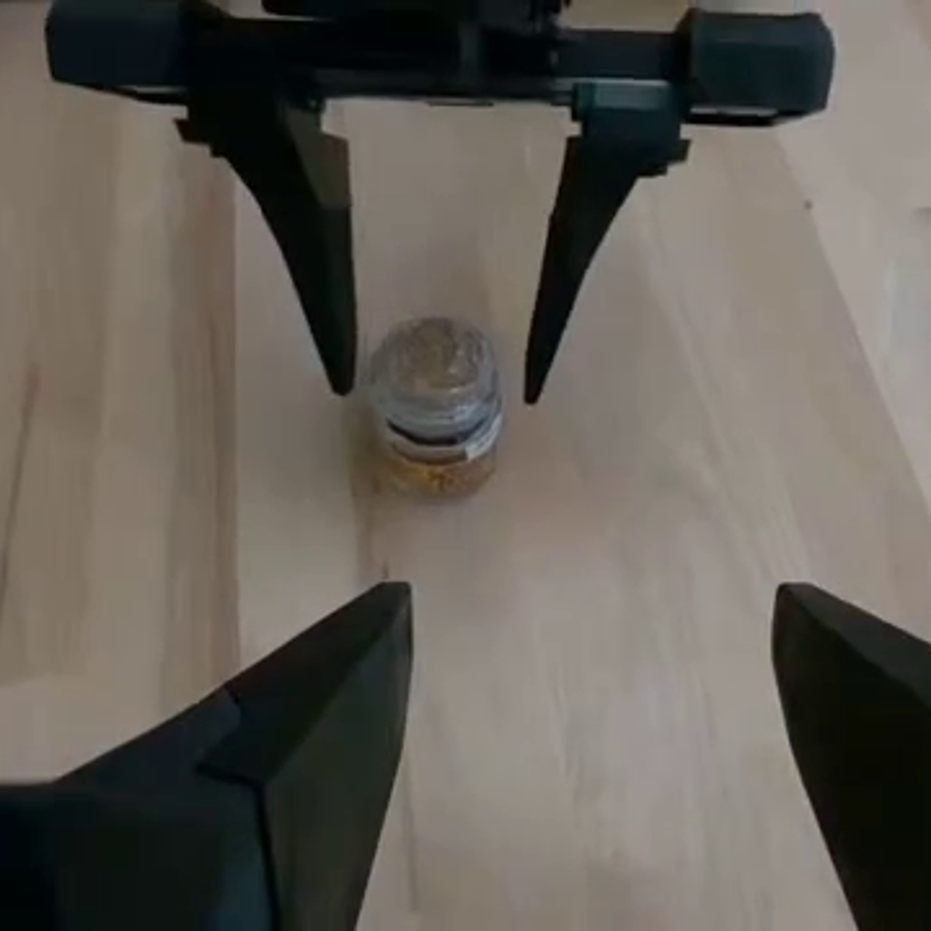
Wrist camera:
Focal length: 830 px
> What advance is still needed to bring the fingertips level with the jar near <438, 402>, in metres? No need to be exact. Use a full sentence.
Looking down the gripper's axis, the fingertips are behind the jar near <438, 402> by 0.13 m.
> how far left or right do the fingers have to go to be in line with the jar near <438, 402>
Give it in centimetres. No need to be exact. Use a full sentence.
The side-to-side move that centers the gripper on the jar near <438, 402> is 3 cm to the left.
